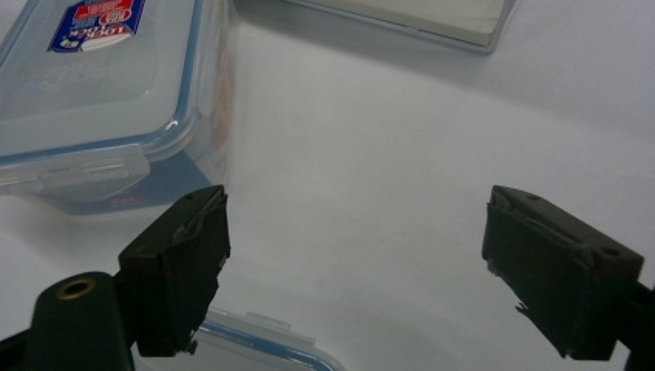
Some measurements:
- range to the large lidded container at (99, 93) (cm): 16.5
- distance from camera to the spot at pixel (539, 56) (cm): 23.3
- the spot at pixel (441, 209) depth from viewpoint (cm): 18.8
